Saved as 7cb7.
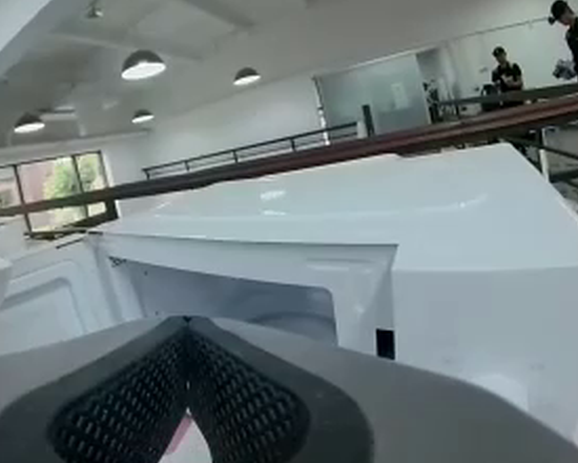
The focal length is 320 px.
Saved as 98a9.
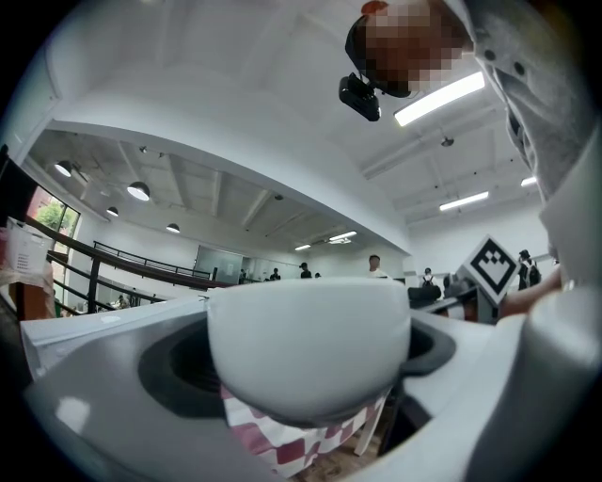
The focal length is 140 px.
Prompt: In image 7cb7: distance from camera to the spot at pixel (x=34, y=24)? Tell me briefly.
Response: Approximately 1.29 meters.

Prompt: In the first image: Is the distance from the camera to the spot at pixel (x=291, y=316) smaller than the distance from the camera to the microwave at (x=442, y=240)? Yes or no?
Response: No

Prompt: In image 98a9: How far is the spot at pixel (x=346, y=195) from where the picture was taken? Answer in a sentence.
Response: The depth is 2.37 meters.

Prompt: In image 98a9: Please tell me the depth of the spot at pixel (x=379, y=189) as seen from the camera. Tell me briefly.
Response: 3.34 meters or so.

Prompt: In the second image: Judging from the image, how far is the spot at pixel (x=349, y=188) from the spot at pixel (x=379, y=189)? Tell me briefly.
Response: Around 1.49 meters.

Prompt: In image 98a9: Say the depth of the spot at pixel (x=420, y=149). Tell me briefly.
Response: 1.97 meters.

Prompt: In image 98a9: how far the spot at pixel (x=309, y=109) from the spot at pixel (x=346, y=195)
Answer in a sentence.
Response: My estimate is 1.67 meters.

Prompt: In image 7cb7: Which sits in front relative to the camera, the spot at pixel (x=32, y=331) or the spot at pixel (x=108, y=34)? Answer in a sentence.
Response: The spot at pixel (x=32, y=331) is closest.

